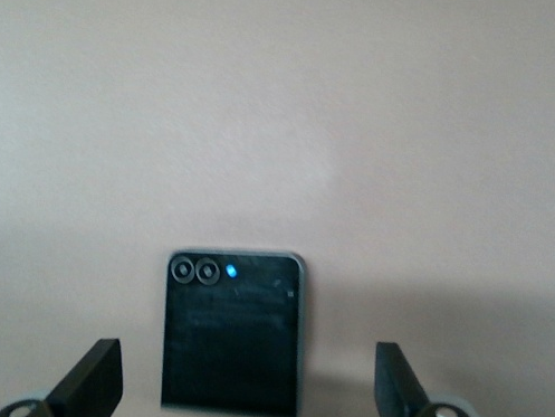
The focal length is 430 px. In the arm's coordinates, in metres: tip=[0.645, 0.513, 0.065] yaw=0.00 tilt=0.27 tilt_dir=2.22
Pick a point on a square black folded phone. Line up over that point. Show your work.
Square black folded phone: pixel (231, 333)
Where the gripper would land: (276, 324)
Offset right in the image ≈ -0.023 m
Offset up in the image ≈ -0.005 m
Image right, in the arm's axes = (cos(yaw), sin(yaw)) = (cos(0.00), sin(0.00)) = (1.000, 0.000)
Image up, in the arm's axes = (-sin(yaw), cos(yaw)) = (0.000, 1.000)
Move = offset right × image right + offset up × image up = -0.023 × (1.000, 0.000) + (-0.005) × (0.000, 1.000) = (-0.023, -0.005) m
Goal = tip + move = (0.645, 0.513) + (-0.023, -0.005) = (0.622, 0.508) m
Length of the move = √((-0.023)² + (-0.005)²) = 0.024 m
Lined up before moving (within 0.02 m)? 0.024 ≥ 0.02, so no
